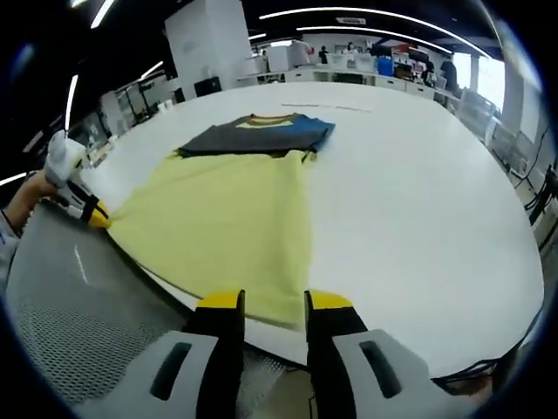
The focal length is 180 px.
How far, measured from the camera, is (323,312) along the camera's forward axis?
0.078m

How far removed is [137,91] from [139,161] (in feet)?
20.678

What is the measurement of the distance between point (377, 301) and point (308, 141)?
250 mm

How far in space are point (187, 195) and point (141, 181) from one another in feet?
0.653

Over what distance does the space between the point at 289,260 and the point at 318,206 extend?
0.076 meters

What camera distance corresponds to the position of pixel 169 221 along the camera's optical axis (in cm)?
22.1

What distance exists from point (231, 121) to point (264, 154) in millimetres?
257

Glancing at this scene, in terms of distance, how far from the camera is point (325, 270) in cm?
15.0

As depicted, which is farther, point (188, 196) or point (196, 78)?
point (196, 78)

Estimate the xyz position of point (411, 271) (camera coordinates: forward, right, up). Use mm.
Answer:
(128, 124, -56)

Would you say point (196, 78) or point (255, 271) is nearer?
point (255, 271)

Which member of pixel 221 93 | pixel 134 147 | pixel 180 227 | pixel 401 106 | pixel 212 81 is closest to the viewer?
pixel 180 227

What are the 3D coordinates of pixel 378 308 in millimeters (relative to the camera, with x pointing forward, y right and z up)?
(115, 82, -79)

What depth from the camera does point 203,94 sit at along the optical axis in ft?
7.547

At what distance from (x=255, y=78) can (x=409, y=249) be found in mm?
3278

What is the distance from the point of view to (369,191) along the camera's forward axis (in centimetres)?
20.6

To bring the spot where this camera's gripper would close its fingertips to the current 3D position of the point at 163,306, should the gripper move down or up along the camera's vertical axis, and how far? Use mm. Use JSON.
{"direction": "down", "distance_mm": 49}

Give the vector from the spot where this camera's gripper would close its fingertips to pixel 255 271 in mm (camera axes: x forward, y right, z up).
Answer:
(27, -28, 1)

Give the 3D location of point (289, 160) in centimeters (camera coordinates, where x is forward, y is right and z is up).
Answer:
(26.0, 2.1, 7.2)

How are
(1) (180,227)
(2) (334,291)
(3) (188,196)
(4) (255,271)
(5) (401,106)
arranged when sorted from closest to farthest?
1. (2) (334,291)
2. (4) (255,271)
3. (1) (180,227)
4. (3) (188,196)
5. (5) (401,106)

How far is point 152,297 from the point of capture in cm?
16.1

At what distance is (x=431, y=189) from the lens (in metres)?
0.189

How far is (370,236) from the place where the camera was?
0.163 metres

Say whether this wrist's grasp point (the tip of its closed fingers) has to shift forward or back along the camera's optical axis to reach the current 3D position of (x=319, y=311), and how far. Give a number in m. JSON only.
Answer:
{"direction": "back", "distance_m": 0.048}

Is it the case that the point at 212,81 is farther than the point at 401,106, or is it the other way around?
the point at 212,81

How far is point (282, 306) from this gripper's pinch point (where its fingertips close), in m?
0.021

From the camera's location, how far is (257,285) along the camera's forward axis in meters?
0.146
